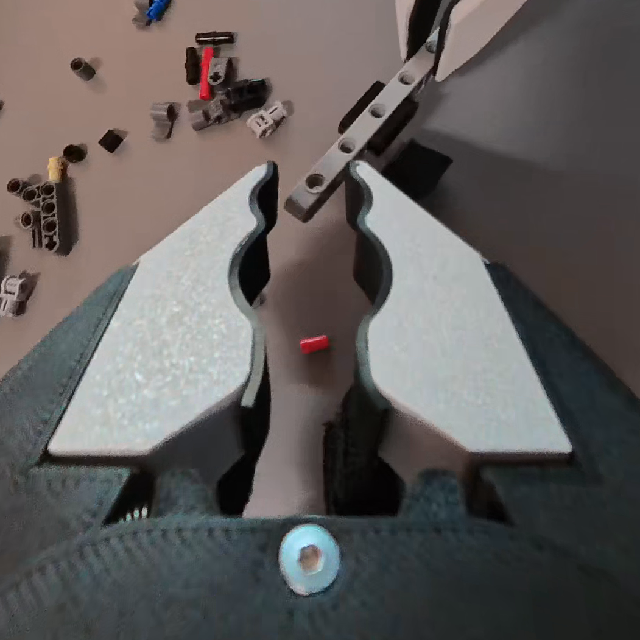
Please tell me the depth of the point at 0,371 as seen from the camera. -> Roughly 0.198 meters from the viewpoint.
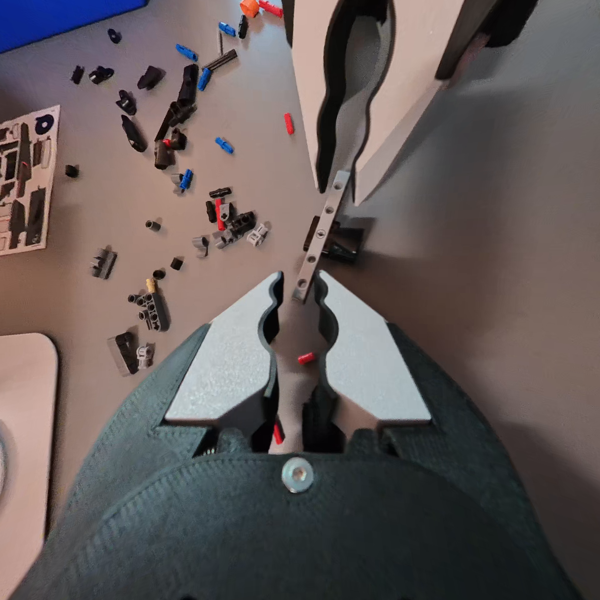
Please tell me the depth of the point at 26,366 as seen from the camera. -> Roughly 0.216 meters from the viewpoint.
